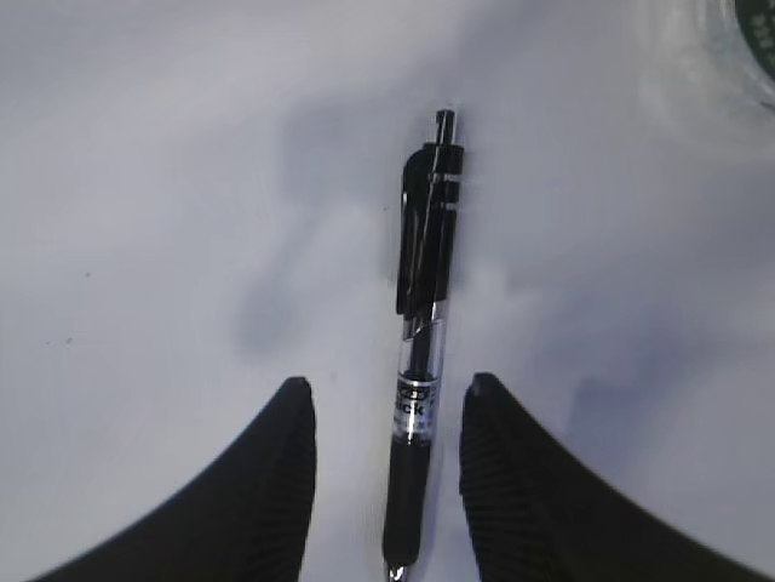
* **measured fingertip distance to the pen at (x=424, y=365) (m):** 0.049
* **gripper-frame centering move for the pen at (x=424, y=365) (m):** right: 0.012, then down: 0.021
